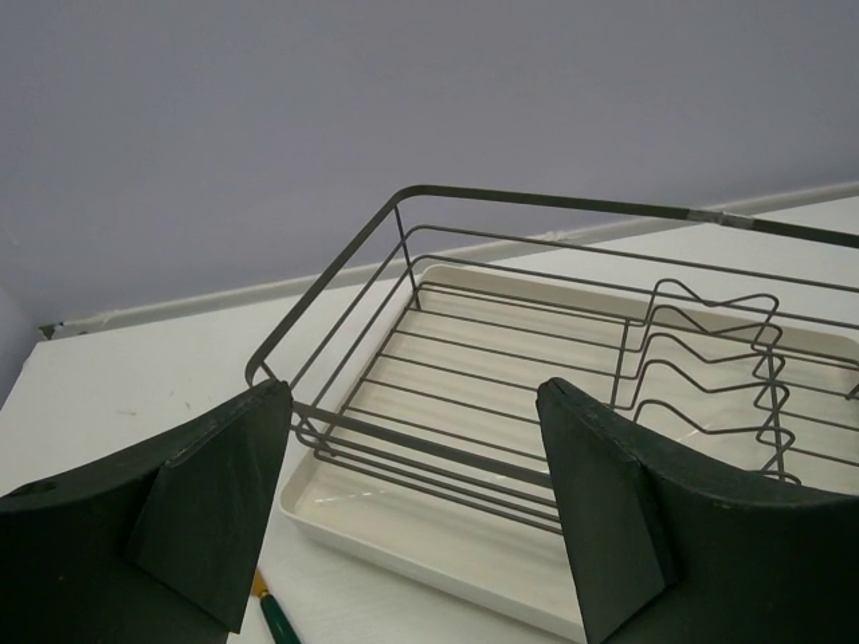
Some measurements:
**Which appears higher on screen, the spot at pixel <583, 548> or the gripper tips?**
the gripper tips

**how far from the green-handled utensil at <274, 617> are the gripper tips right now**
about 26.3 centimeters

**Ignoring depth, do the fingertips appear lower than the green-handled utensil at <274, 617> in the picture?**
no

